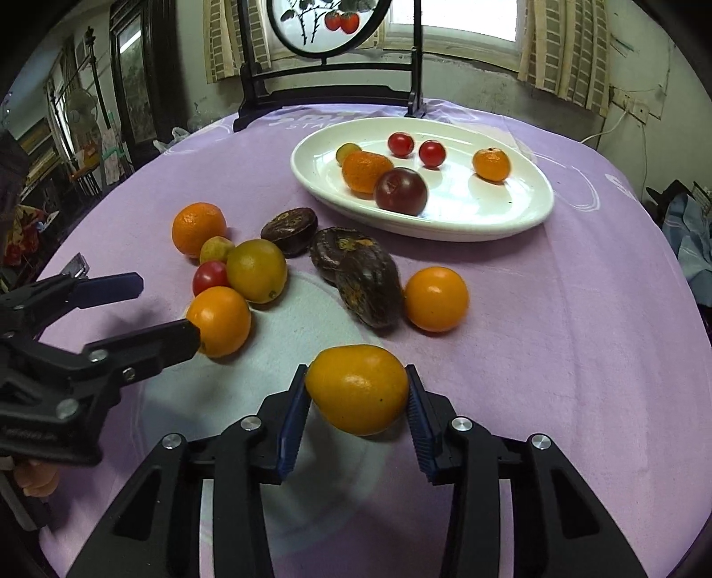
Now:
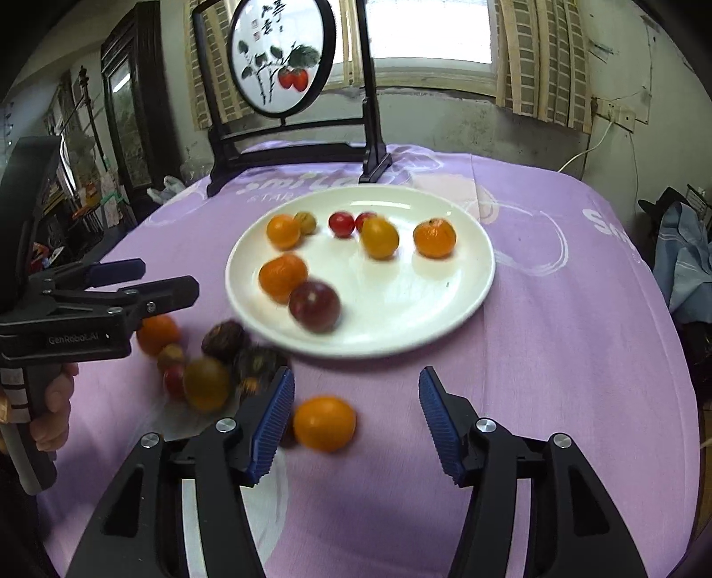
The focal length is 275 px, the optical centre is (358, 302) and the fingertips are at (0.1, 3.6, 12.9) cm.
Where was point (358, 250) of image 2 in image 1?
[419, 166]
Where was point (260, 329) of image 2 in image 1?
[352, 205]
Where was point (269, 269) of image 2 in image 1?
[351, 159]
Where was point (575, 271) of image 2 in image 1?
[608, 214]
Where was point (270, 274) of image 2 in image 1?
[354, 164]
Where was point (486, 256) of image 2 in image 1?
[541, 185]
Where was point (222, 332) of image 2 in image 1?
[292, 217]
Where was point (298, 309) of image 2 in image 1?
[389, 193]
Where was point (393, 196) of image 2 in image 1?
[442, 131]
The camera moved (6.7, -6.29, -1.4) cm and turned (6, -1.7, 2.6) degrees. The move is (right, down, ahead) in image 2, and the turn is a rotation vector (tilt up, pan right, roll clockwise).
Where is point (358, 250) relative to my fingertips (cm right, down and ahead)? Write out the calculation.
Match in image 1: (419, 166)
Lens distortion: too large to triangulate
Estimated depth ≈ 28.6 cm
Right of the camera ≈ 0.1 cm
Down from the camera ≈ -5.6 cm
From the fingertips = (right, down, depth) − fingertips = (0.1, -5.6, 28.6) − (0.1, 3.6, 12.9) = (0.0, -9.2, 15.7) cm
If I closed now, would that point be between the fingertips? no
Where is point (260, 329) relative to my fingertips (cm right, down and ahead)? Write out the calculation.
Match in image 1: (352, 205)
Lens distortion: small
Without the rotation = (352, 205) rotated by (-6, 1.7, -2.6) degrees = (357, 237)
Parallax in x = 357 − 260 = 97 px
Pixels from centre = 357 − 358 = -1 px
Depth = (focal length × move right − pixels from centre × move ahead) ÷ parallax = (275 × 6.7 − (-1) × (-1.4)) ÷ 97 = (1842.5 − 1.4) ÷ 97 = 1841.1 ÷ 97 = 19.0 cm
Right of the camera ≈ -7.1 cm
Down from the camera ≈ 1.9 cm
From the fingertips = (right, down, depth) − fingertips = (-7.1, 1.9, 19.0) − (0.1, 3.6, 12.9) = (-7.2, -1.7, 6.1) cm
If I closed now, would that point be between the fingertips? no
